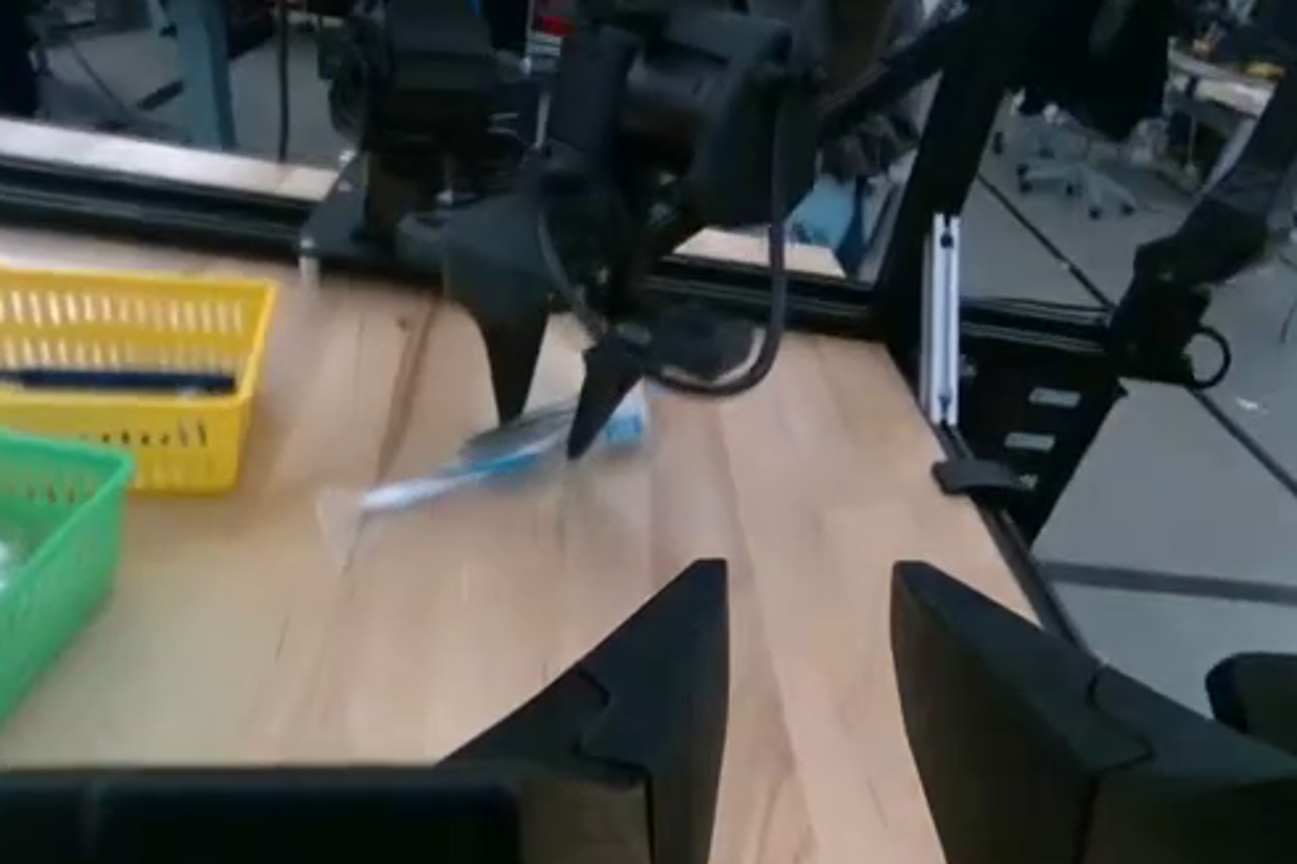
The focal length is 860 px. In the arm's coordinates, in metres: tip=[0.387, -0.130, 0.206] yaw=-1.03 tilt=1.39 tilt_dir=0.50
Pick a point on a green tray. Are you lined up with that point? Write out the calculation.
Green tray: at (33, 487)
Going straight down, the gripper lands: below the image
Gap right in the image ≈ -0.246 m
Gap up in the image ≈ 0.181 m
Image right, in the arm's axes = (cos(yaw), sin(yaw)) = (cos(-1.03), sin(-1.03)) = (0.515, -0.857)
Image up, in the arm's axes = (-sin(yaw), cos(yaw)) = (0.857, 0.515)
Move = gap right * image right + gap up * image up = -0.246 * (0.515, -0.857) + 0.181 * (0.857, 0.515) = (0.028, 0.304) m
New position = tip + move = (0.387, -0.130) + (0.028, 0.304) = (0.415, 0.174) m
Length of the move = sqrt(0.028^2 + 0.304^2) = 0.305 m
Lined up (within 0.02 m)? 0.305 >= 0.02, so no
